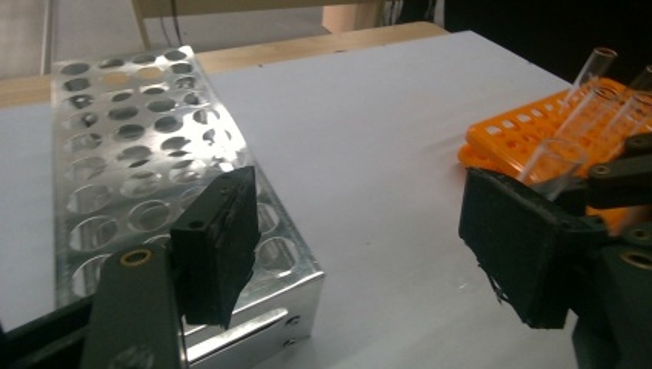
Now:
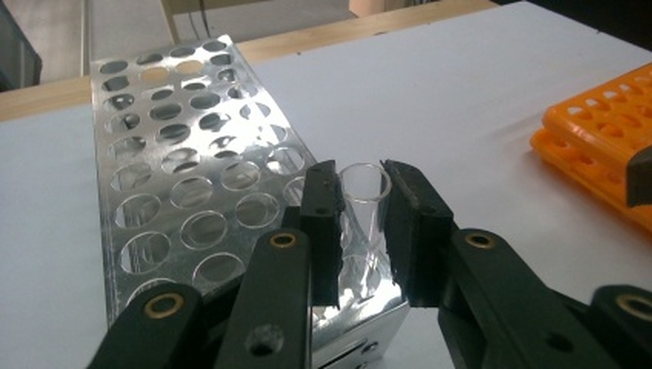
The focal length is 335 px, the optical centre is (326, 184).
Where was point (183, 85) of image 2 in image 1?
[143, 89]
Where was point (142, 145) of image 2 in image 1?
[98, 141]
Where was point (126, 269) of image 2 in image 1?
[76, 247]
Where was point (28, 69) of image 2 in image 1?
out of view
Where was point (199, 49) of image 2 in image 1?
[160, 58]
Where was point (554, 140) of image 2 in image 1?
[476, 154]
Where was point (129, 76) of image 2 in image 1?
[90, 78]
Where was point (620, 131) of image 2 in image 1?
[525, 148]
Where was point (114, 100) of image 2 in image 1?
[74, 100]
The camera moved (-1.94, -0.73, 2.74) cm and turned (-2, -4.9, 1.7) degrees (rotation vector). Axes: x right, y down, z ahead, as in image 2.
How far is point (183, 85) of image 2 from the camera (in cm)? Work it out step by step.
Match in image 1: (143, 89)
Lens distortion: small
Without the rotation = (143, 89) rotated by (2, 4.9, -1.7) degrees = (174, 85)
Parallax in x = 174 - 183 = -9 px, too small to triangulate
Depth by eye ~ 21.4 cm
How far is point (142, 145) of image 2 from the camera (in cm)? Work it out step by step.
Match in image 1: (98, 141)
Lens distortion: small
Without the rotation = (98, 141) rotated by (2, 4.9, -1.7) degrees = (136, 138)
Parallax in y = 138 - 145 = -7 px, too small to triangulate
Depth by eye ~ 17.5 cm
